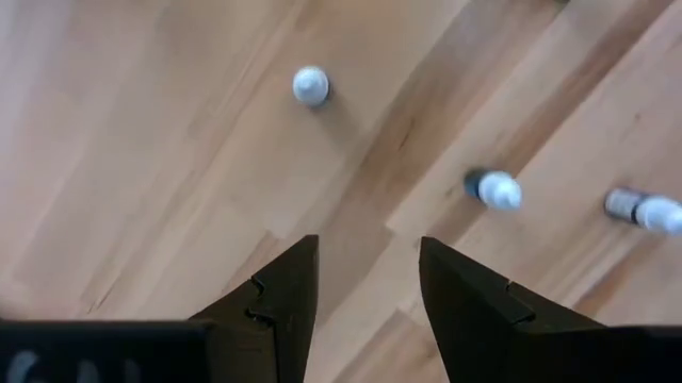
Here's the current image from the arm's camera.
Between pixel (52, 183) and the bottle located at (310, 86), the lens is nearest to the bottle located at (310, 86).
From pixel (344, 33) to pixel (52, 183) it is 20.1 centimeters.
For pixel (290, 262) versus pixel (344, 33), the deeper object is pixel (344, 33).
